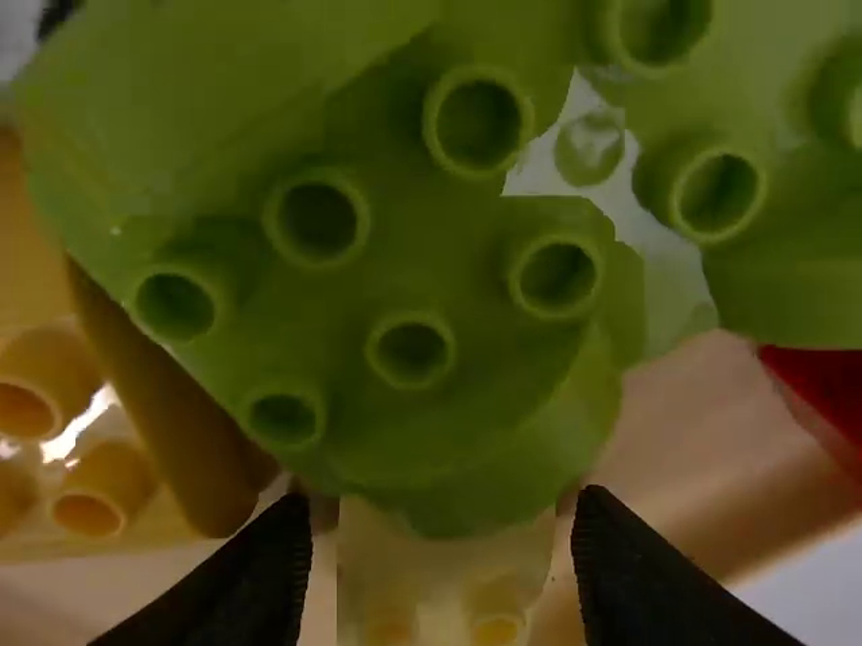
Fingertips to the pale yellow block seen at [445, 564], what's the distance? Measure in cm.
1.0 cm

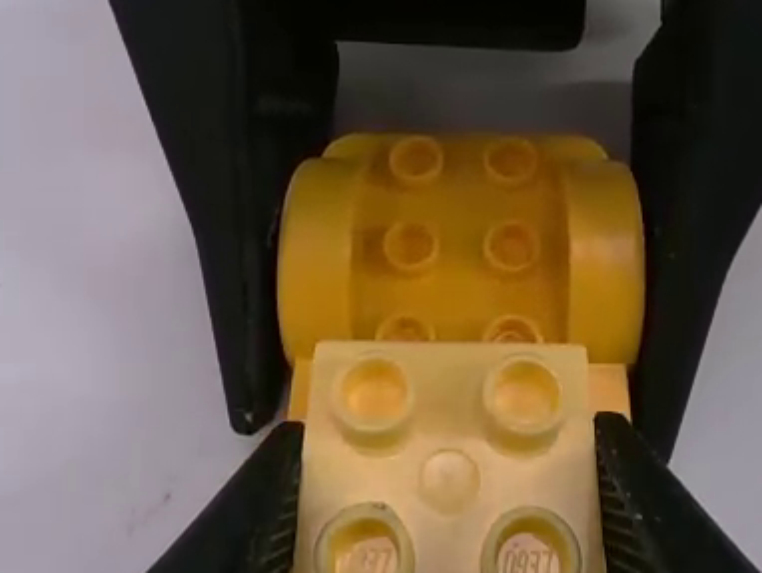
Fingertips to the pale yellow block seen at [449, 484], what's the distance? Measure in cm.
0.9 cm

